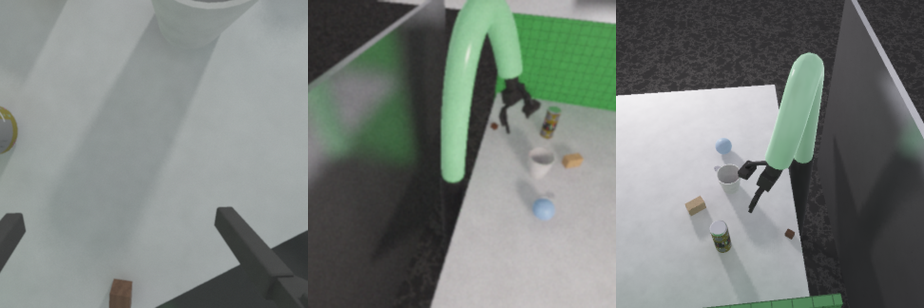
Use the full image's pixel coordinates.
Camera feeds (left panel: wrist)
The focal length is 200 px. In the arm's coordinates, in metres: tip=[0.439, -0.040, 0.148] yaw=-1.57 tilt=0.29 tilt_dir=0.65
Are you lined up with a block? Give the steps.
Block: at (120, 300)
Going straight down, the gripper lands at: (138, 176)
Offset right in the image: about -0.017 m
Offset up in the image: about -0.119 m
Image right, in the arm's axes = (cos(yaw), sin(yaw)) = (cos(-1.57), sin(-1.57)) = (0.001, -1.000)
Image up, in the arm's axes = (-sin(yaw), cos(yaw)) = (1.000, 0.001)
Move = offset right * image right + offset up * image up = -0.017 * (0.001, -1.000) + (-0.119) * (1.000, 0.001) = (-0.119, 0.017) m
Goal = tip + move = (0.439, -0.040) + (-0.119, 0.017) = (0.320, -0.023) m
Distance to move = sqrt((-0.119)^2 + 0.017^2) = 0.120 m
Lined up (within 0.02 m)? 0.120 >= 0.02, so no
